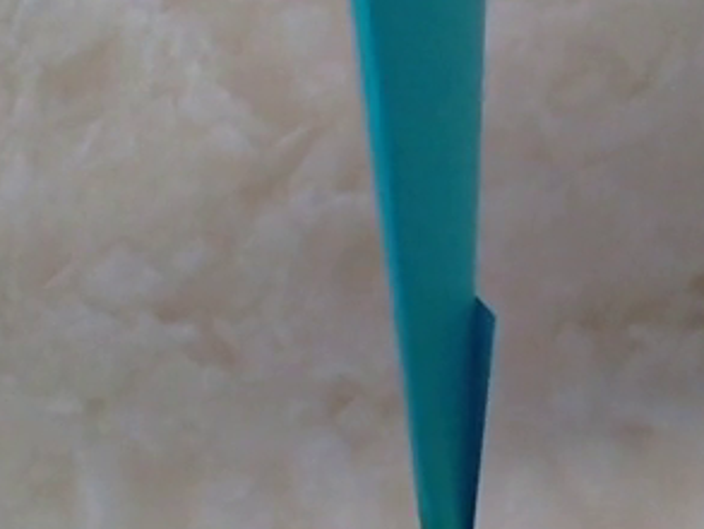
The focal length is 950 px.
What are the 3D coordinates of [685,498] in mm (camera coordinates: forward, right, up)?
(256, 94, -66)

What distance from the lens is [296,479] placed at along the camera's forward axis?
0.334m

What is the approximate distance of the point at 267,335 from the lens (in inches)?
14.10

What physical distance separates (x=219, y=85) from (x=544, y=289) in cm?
18.0

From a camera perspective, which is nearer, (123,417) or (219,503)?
(219,503)

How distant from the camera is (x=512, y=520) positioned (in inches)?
11.17

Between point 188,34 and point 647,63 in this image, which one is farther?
point 188,34

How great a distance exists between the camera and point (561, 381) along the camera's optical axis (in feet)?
0.941

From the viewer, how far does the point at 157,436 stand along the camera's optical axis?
1.236 ft

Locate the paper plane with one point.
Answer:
[416, 70]

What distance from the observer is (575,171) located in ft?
0.991

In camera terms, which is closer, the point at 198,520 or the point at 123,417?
the point at 198,520

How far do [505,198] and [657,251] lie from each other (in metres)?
0.056

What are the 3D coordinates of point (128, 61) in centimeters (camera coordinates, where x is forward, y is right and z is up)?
(44.5, -10.1, 9.2)

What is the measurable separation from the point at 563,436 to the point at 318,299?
4.28 inches

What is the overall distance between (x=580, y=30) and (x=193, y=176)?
0.564 ft

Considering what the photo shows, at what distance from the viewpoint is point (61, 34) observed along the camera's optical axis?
48.1 centimetres

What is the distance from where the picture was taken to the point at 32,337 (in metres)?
0.435
